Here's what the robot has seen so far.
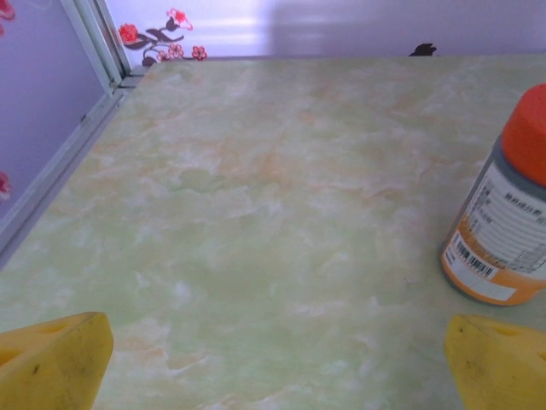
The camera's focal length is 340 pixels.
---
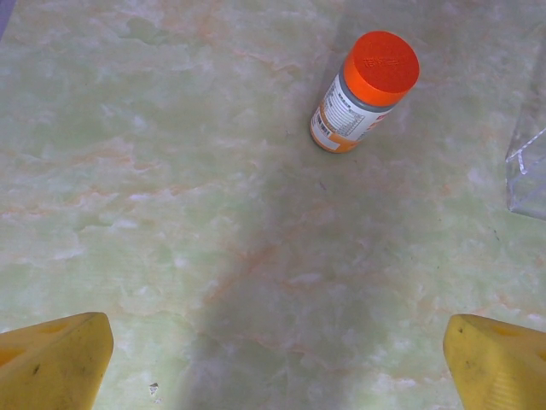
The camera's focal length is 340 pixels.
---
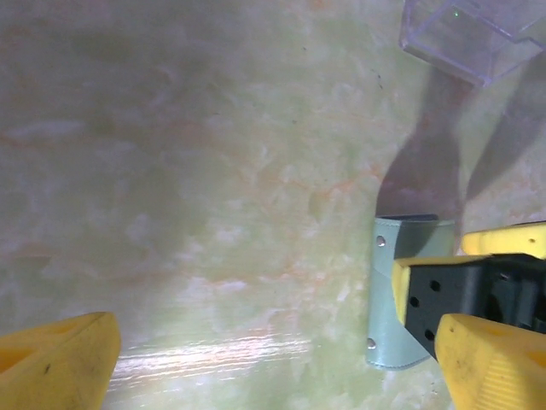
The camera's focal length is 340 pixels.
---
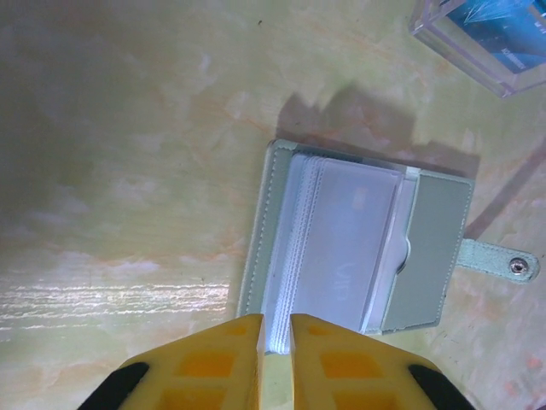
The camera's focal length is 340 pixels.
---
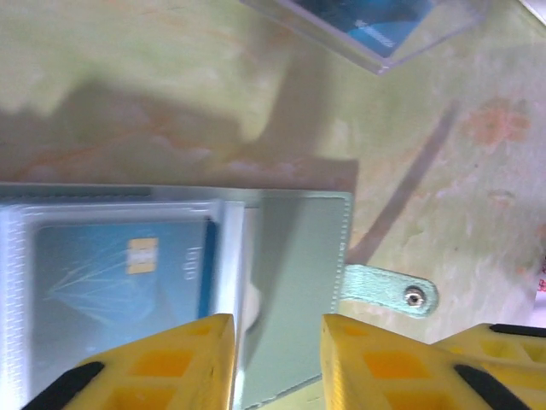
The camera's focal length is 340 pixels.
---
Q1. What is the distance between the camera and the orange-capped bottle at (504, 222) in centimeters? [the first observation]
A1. 14.6 centimeters

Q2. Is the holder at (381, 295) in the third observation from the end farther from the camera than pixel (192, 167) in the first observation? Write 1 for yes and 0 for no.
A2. 0

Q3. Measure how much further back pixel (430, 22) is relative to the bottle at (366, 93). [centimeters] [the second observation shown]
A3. 16.5 centimeters

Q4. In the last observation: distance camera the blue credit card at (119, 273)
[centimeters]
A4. 9.8 centimeters

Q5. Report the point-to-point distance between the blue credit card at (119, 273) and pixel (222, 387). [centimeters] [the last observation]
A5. 4.5 centimeters

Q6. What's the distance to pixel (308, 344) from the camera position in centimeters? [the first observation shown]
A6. 18.0 centimeters

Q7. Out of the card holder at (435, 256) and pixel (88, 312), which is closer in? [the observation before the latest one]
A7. pixel (88, 312)

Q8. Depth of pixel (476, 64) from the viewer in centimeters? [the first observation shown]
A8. 36.5 centimeters

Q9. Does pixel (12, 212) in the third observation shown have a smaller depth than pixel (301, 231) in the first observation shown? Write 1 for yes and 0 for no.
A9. 1

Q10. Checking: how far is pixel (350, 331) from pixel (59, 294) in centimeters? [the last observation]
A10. 7.6 centimeters

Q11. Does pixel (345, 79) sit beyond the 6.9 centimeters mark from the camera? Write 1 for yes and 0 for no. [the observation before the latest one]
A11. 1

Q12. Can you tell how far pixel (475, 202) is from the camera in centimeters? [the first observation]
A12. 16.0 centimeters

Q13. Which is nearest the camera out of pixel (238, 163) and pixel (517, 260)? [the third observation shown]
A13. pixel (517, 260)

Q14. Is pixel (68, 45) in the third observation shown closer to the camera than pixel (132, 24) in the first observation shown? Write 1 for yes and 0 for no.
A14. 1

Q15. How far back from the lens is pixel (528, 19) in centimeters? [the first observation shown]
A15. 36.6 centimeters

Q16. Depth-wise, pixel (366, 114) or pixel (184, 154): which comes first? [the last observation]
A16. pixel (184, 154)

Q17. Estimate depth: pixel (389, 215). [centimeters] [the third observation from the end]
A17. 25.0 centimeters

